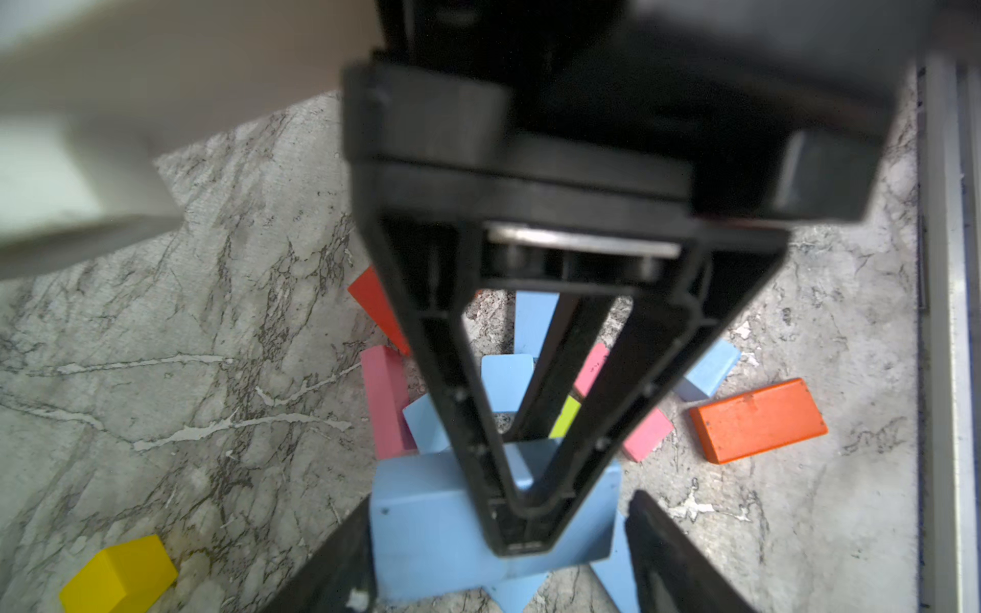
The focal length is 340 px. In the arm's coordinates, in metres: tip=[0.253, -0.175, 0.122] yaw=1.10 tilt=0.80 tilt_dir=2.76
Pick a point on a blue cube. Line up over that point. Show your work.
Blue cube: pixel (533, 324)
Where the gripper would land: (501, 505)
Gap right in the picture ~ 0.012 m
Gap up in the picture ~ 0.077 m
Picture right, in the arm's axes = (cos(yaw), sin(yaw)) = (cos(1.10), sin(1.10)) = (0.454, 0.891)
Picture up, in the arm's axes = (-sin(yaw), cos(yaw)) = (-0.891, 0.454)
Move = gap right * picture right + gap up * picture up = 0.012 * (0.454, 0.891) + 0.077 * (-0.891, 0.454) = (-0.063, 0.046) m
Goal = tip + move = (0.253, -0.175) + (-0.063, 0.046) = (0.190, -0.129) m
Length of the move = sqrt((-0.063)**2 + 0.046**2) = 0.078 m
Lined up before moving (within 0.02 m)? 0.078 >= 0.02, so no
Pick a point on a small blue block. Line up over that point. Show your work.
Small blue block: pixel (706, 375)
Where the gripper would land: (501, 505)
Gap right in the picture ~ 0.100 m
Gap up in the picture ~ 0.044 m
Picture right, in the arm's axes = (cos(yaw), sin(yaw)) = (cos(1.10), sin(1.10)) = (0.454, 0.891)
Picture up, in the arm's axes = (-sin(yaw), cos(yaw)) = (-0.891, 0.454)
Move = gap right * picture right + gap up * picture up = 0.100 * (0.454, 0.891) + 0.044 * (-0.891, 0.454) = (0.006, 0.109) m
Goal = tip + move = (0.253, -0.175) + (0.006, 0.109) = (0.259, -0.066) m
Length of the move = sqrt(0.006**2 + 0.109**2) = 0.109 m
Lined up before moving (within 0.02 m)? 0.109 >= 0.02, so no
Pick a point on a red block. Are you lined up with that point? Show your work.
Red block: pixel (386, 388)
Where the gripper would land: (501, 505)
Gap right in the picture ~ -0.072 m
Gap up in the picture ~ 0.041 m
Picture right, in the arm's axes = (cos(yaw), sin(yaw)) = (cos(1.10), sin(1.10)) = (0.454, 0.891)
Picture up, in the arm's axes = (-sin(yaw), cos(yaw)) = (-0.891, 0.454)
Move = gap right * picture right + gap up * picture up = -0.072 * (0.454, 0.891) + 0.041 * (-0.891, 0.454) = (-0.069, -0.046) m
Goal = tip + move = (0.253, -0.175) + (-0.069, -0.046) = (0.184, -0.221) m
Length of the move = sqrt((-0.069)**2 + (-0.046)**2) = 0.083 m
Lined up (within 0.02 m)? 0.083 >= 0.02, so no
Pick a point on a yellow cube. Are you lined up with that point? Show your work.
Yellow cube: pixel (131, 573)
Where the gripper would land: (501, 505)
Gap right in the picture ~ -0.211 m
Gap up in the picture ~ -0.048 m
Picture right, in the arm's axes = (cos(yaw), sin(yaw)) = (cos(1.10), sin(1.10)) = (0.454, 0.891)
Picture up, in the arm's axes = (-sin(yaw), cos(yaw)) = (-0.891, 0.454)
Move = gap right * picture right + gap up * picture up = -0.211 * (0.454, 0.891) + (-0.048) * (-0.891, 0.454) = (-0.053, -0.210) m
Goal = tip + move = (0.253, -0.175) + (-0.053, -0.210) = (0.200, -0.385) m
Length of the move = sqrt((-0.053)**2 + (-0.210)**2) = 0.217 m
Lined up (within 0.02 m)? 0.217 >= 0.02, so no
